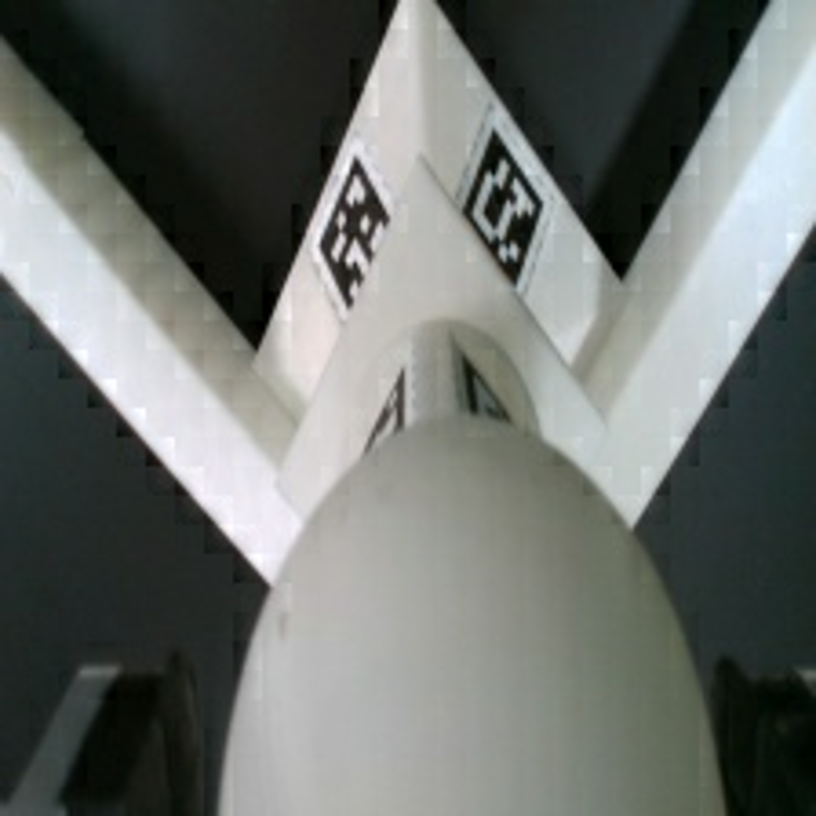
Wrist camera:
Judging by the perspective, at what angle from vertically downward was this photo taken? 22 degrees
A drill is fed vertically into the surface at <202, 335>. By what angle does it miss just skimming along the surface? 2 degrees
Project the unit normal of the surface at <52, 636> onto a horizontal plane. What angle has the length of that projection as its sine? 0 degrees
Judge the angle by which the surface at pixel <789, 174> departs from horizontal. 3 degrees
